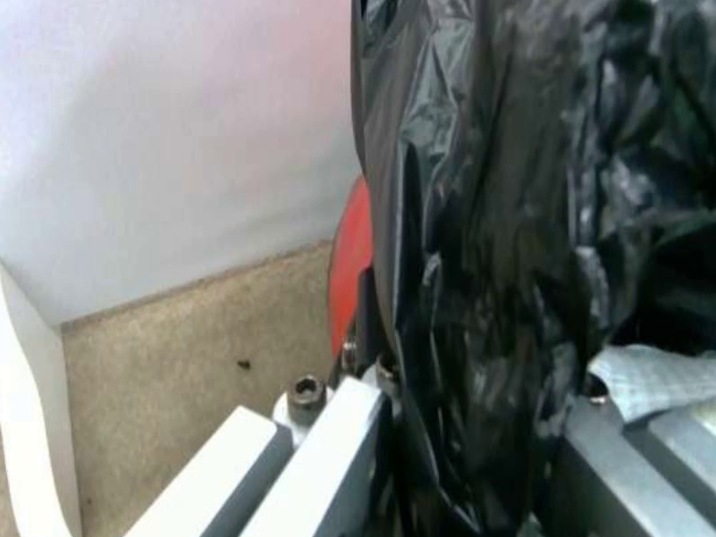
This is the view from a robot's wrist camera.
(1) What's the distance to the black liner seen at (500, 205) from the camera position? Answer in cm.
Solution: 6.8
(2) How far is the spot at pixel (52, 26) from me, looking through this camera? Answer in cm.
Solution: 21.8
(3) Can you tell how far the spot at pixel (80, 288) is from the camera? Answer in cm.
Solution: 36.2
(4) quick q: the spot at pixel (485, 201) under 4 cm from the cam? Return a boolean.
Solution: False
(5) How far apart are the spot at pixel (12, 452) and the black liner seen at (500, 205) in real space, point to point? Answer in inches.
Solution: 14.6
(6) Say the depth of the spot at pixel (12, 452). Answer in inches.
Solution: 12.2
